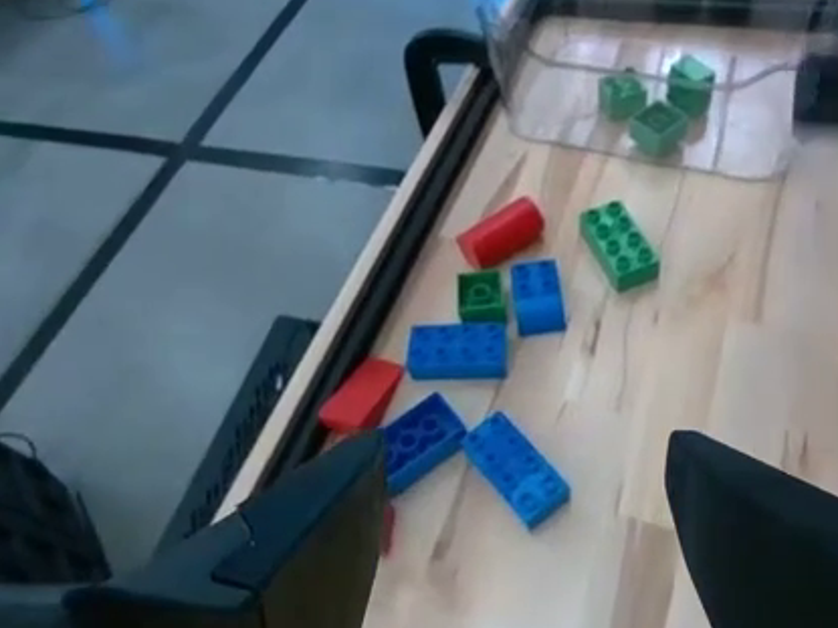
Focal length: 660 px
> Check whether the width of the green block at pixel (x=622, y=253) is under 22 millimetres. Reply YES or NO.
NO.
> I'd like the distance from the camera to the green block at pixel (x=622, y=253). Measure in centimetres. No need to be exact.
45 centimetres.
